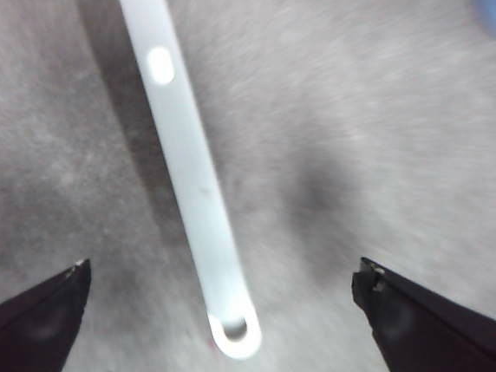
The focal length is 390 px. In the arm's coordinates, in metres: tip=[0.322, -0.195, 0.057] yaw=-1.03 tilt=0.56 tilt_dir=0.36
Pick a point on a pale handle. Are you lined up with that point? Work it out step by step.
Pale handle: pixel (193, 175)
Where the gripper would land: (215, 272)
Gap right in the picture ≈ -0.010 m
Gap up in the picture ≈ 0.042 m
Picture right, in the arm's axes = (cos(yaw), sin(yaw)) = (cos(-1.03), sin(-1.03)) = (0.515, -0.857)
Picture up, in the arm's axes = (-sin(yaw), cos(yaw)) = (0.857, 0.515)
Move = gap right × picture right + gap up × picture up = -0.010 × (0.515, -0.857) + 0.042 × (0.857, 0.515) = (0.031, 0.030) m
Target = tip + move = (0.322, -0.195) + (0.031, 0.030) = (0.353, -0.165) m
Length of the move = √(0.031² + 0.030²) = 0.043 m
Lined up (within 0.02 m)? 0.043 ≥ 0.02, so no
